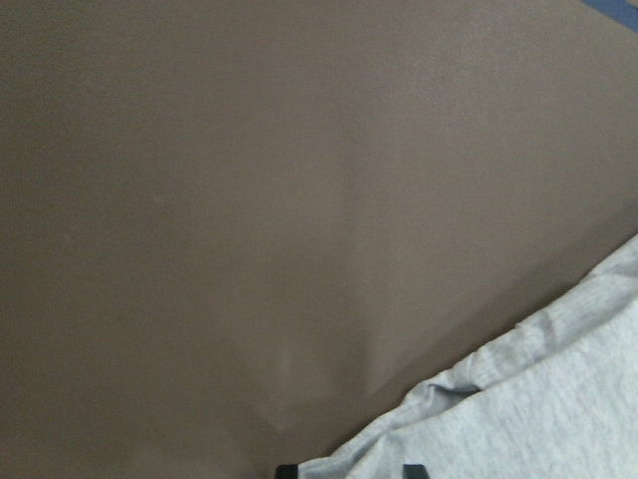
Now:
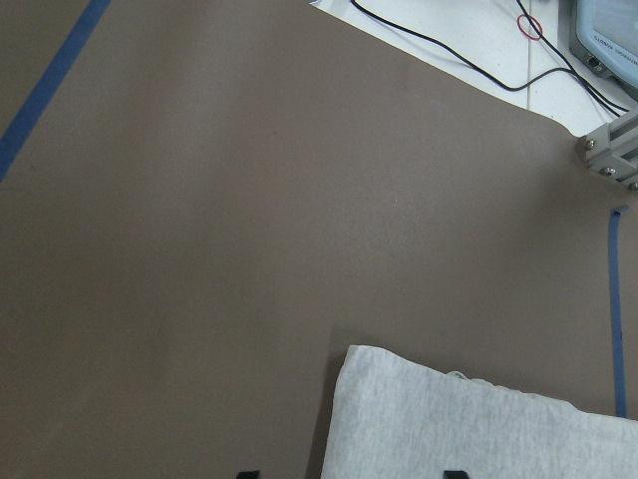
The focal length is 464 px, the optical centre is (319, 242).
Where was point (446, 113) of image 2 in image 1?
out of view
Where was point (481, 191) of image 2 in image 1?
out of view
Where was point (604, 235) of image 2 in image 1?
out of view
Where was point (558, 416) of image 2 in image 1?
out of view
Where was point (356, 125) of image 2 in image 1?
out of view
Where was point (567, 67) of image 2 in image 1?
out of view
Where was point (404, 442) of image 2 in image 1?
out of view
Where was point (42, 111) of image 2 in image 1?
out of view
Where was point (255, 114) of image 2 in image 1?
out of view
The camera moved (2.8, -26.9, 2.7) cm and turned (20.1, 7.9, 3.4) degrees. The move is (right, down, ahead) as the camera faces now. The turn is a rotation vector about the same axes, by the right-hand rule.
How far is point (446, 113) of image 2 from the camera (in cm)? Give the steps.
Same point in image 1: out of view, so can't triangulate
Depth by eye ≈ 34.6 cm
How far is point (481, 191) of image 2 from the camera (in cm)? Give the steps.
Same point in image 1: out of view, so can't triangulate
Depth by eye ≈ 33.2 cm
